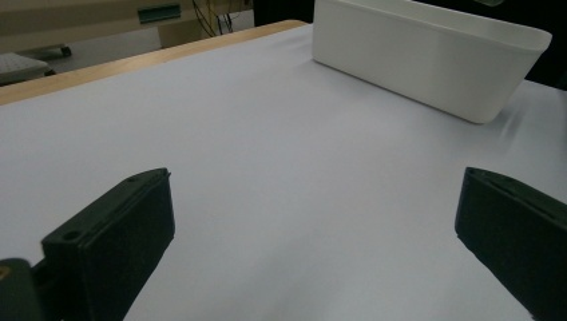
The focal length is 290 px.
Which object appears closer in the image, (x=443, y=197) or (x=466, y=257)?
(x=466, y=257)

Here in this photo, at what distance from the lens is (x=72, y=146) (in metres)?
0.265

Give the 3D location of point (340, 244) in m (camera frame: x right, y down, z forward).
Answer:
(0.040, 0.059, 0.205)

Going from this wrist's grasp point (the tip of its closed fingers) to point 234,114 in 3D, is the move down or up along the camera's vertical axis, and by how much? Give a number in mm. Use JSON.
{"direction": "up", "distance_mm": 59}

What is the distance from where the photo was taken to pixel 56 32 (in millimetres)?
1149

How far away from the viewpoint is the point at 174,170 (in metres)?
0.250

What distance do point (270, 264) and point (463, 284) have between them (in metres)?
0.127

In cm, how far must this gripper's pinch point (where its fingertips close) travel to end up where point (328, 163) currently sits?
16.1

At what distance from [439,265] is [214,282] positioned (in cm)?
15.1

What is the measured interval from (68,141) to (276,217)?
211mm

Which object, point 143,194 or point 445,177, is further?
point 445,177

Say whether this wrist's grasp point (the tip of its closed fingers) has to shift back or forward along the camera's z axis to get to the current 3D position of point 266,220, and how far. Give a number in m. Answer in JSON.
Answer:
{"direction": "forward", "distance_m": 0.104}

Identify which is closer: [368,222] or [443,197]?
[368,222]

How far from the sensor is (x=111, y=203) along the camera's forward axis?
6.9 centimetres

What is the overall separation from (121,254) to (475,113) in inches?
15.00

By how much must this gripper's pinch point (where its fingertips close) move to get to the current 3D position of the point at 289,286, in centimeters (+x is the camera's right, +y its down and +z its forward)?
(-0.6, 7.1, 6.6)

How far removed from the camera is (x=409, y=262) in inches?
7.81

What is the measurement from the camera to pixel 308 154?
28.1 centimetres

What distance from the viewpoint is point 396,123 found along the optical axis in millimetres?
334

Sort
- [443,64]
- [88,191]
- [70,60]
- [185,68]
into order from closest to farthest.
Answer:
[88,191], [443,64], [185,68], [70,60]

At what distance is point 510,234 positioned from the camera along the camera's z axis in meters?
0.073

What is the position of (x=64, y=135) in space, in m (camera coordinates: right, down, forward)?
(-0.209, -0.024, 0.275)

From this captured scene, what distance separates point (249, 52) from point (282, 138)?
0.232m

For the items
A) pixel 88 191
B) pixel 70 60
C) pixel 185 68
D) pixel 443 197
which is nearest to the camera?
pixel 88 191

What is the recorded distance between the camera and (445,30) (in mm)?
310

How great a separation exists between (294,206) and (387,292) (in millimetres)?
87

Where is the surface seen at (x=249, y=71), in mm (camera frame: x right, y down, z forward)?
(-49, -126, 410)
